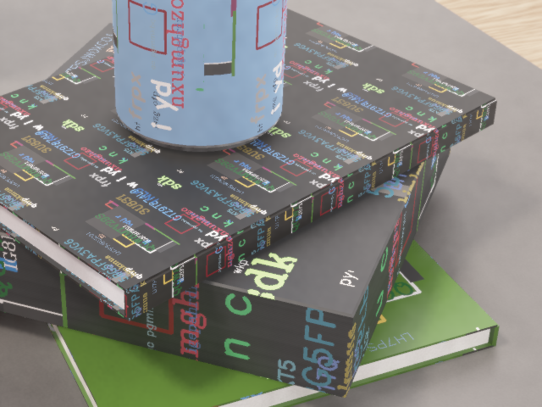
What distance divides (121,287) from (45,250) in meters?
0.045

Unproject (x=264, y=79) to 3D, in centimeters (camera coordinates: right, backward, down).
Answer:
(-0.2, -45.2, -4.6)

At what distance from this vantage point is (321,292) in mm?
407

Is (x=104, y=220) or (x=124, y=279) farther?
(x=104, y=220)

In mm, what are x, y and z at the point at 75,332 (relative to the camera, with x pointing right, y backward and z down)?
(-71, -442, 47)

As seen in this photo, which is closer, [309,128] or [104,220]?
[104,220]

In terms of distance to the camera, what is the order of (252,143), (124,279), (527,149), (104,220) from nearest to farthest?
(124,279)
(104,220)
(252,143)
(527,149)

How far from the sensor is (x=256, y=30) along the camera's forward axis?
43.7 cm

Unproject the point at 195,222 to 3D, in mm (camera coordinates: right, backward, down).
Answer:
(-26, -419, 7)

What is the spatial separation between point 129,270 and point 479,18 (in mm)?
2595

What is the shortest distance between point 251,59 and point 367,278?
0.302 feet

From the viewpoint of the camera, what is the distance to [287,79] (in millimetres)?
514

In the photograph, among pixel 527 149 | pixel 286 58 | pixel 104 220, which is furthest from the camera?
pixel 527 149

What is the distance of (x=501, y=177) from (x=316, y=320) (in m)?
0.196

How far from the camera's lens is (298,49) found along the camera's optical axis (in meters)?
0.540

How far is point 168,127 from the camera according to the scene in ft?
1.480

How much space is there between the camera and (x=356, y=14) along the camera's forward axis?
722 mm

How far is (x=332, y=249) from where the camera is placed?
1.408ft

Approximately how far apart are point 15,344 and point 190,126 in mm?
105

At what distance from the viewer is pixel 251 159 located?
456 millimetres

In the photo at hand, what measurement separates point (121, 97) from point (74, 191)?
4.8 centimetres

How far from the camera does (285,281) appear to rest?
412 millimetres
